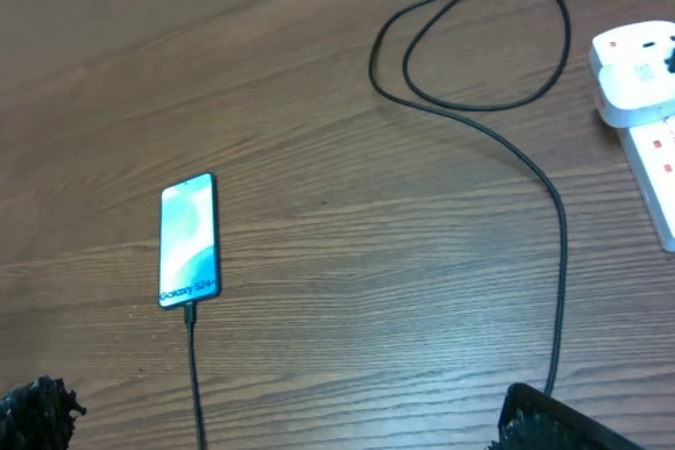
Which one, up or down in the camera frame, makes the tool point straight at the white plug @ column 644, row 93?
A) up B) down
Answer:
A)
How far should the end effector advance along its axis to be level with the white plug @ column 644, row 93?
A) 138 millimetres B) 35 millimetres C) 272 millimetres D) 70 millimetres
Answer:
C)
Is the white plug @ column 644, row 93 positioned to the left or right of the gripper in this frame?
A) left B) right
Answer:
B)
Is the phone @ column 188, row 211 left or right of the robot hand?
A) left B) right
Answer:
A)
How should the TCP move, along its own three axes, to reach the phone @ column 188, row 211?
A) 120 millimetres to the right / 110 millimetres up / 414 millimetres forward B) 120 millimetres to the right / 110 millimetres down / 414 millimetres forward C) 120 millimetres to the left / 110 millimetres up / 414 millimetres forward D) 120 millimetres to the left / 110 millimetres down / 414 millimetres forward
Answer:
D)
